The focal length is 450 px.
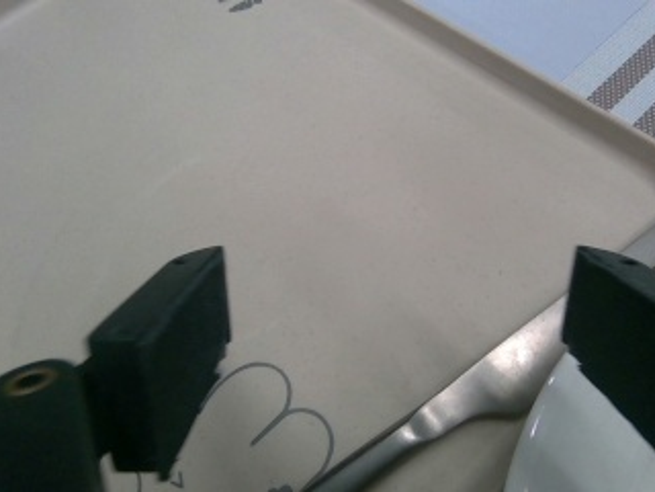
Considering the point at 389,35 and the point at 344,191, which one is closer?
the point at 344,191

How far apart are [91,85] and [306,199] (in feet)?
0.489

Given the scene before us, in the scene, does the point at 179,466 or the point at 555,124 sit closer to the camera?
the point at 179,466

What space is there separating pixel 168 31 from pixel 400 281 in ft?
0.655

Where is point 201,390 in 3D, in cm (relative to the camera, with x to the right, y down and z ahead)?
(-2.2, 2.6, 8.0)

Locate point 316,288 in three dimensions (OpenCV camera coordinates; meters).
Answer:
(-0.004, 0.016, 0.171)

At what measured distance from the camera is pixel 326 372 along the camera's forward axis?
0.514 feet

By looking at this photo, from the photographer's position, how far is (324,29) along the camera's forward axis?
235 millimetres

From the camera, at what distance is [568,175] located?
17.3cm

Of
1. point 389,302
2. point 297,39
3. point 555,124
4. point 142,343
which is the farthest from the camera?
point 297,39

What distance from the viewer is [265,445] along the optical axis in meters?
0.150

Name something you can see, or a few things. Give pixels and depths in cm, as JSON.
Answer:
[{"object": "knife", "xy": [496, 378], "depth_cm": 14.3}]

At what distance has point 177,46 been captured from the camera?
9.82 inches

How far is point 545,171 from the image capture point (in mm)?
175

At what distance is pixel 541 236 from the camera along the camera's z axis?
0.164 m

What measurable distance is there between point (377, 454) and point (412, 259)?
0.070 meters

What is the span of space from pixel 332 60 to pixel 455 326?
0.146 meters

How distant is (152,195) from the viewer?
20.6 cm
